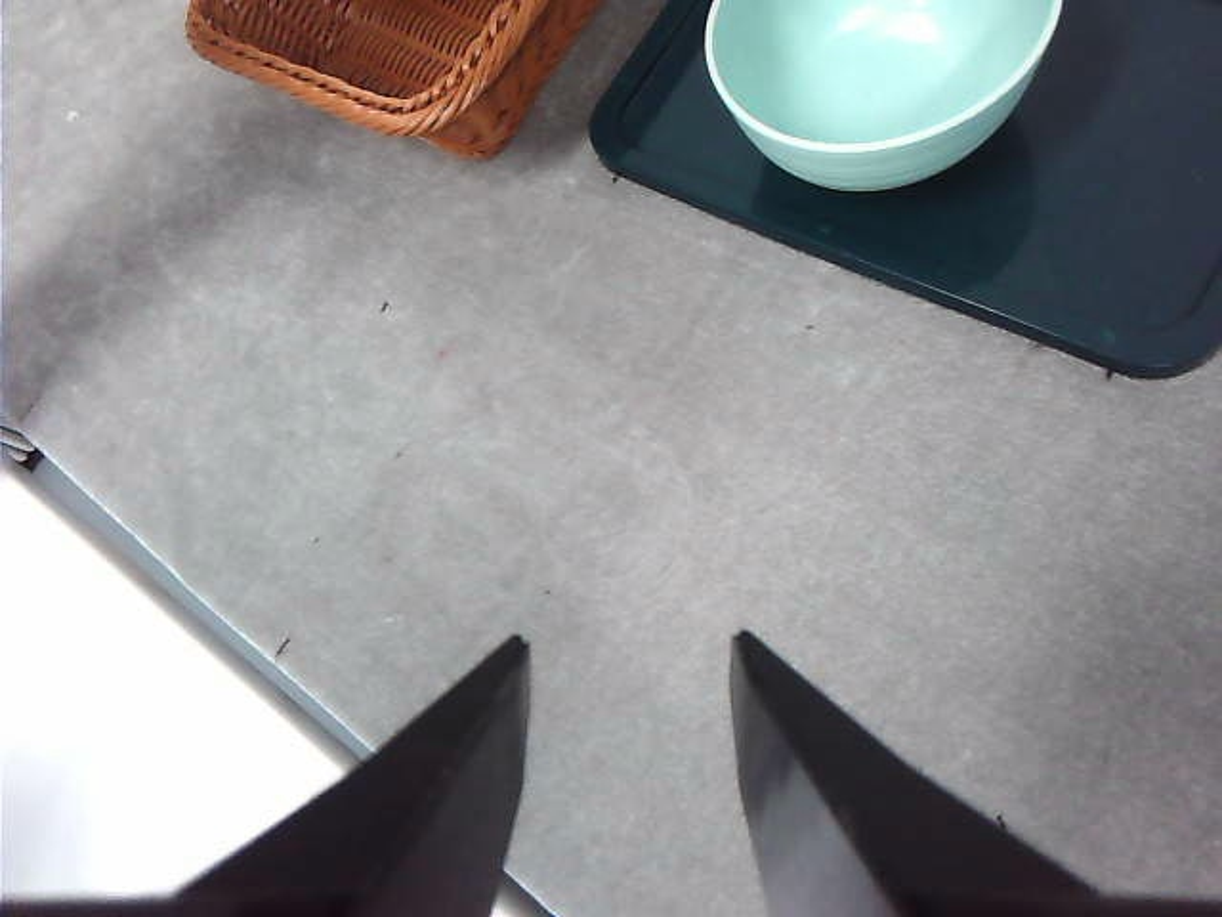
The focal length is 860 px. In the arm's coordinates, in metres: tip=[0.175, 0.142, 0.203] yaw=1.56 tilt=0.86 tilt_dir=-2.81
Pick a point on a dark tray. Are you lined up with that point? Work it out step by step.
Dark tray: at (1075, 234)
Spot straight below the gripper: (821, 767)
Gap right in the picture ≈ 0.105 m
Gap up in the picture ≈ 0.179 m
Picture right, in the arm's axes = (cos(yaw), sin(yaw)) = (cos(1.56), sin(1.56)) = (0.011, 1.000)
Picture up, in the arm's axes = (-sin(yaw), cos(yaw)) = (-1.000, 0.011)
Move = gap right × picture right + gap up × picture up = 0.105 × (0.011, 1.000) + 0.179 × (-1.000, 0.011) = (-0.178, 0.107) m
Goal = tip + move = (0.175, 0.142) + (-0.178, 0.107) = (-0.003, 0.249) m
Length of the move = √((-0.178)² + 0.107²) = 0.208 m
Lined up (within 0.02 m)? 0.208 ≥ 0.02, so no
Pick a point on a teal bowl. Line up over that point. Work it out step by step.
Teal bowl: at (860, 94)
Spot straight below the gripper: (821, 767)
Gap right in the picture ≈ 0.038 m
Gap up in the picture ≈ 0.259 m
Picture right, in the arm's axes = (cos(yaw), sin(yaw)) = (cos(1.56), sin(1.56)) = (0.011, 1.000)
Picture up, in the arm's axes = (-sin(yaw), cos(yaw)) = (-1.000, 0.011)
Move = gap right × picture right + gap up × picture up = 0.038 × (0.011, 1.000) + 0.259 × (-1.000, 0.011) = (-0.259, 0.041) m
Goal = tip + move = (0.175, 0.142) + (-0.259, 0.041) = (-0.084, 0.183) m
Length of the move = √((-0.259)² + 0.041²) = 0.262 m
Lined up already (within 0.02 m)? 0.262 ≥ 0.02, so no
